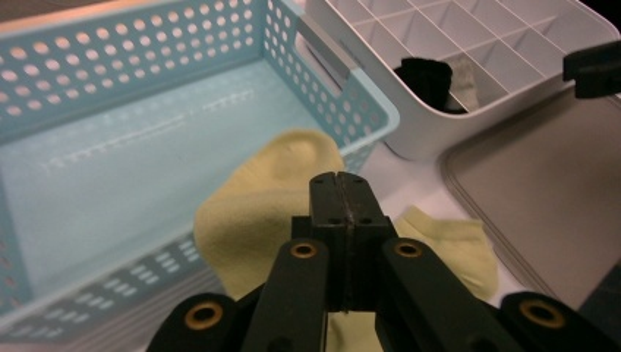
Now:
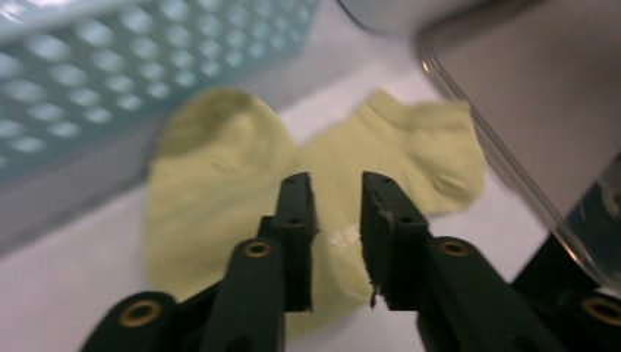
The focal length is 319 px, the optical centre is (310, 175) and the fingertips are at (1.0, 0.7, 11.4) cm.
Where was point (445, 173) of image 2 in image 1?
[467, 275]
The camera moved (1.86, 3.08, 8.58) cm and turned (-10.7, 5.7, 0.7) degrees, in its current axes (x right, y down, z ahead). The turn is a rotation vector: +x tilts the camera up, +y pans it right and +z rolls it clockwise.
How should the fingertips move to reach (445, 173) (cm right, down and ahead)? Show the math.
Same point in image 1: (467, 275)
Lens distortion: small
Corrected for the turn = (467, 275) rotated by (10.7, -5.7, -0.7) degrees = (425, 208)
Parallax in y = 208 − 173 = 35 px
Pixels from centre = 208 − 175 = 33 px
Depth = (focal length × move down − pixels from centre × move ahead) ÷ parallax = (319 × 3.08 − 33 × 8.58) ÷ 35 = (982.52 − 283.14) ÷ 35 = 699.38 ÷ 35 = 20.0 cm
Right of the camera = (x − centre x) × depth ÷ focal length = (445 − 310) × 20.0 ÷ 319 = 8.5 cm
Down from the camera = (y − centre y) × depth ÷ focal length = (173 − 175) × 20.0 ÷ 319 = -0.1 cm
From the fingertips = (right, down, depth) − fingertips = (8.5, -0.1, 20.0) − (1.0, 0.7, 11.4) = (7.5, -0.8, 8.6) cm
Is that point where the fingertips would close? no
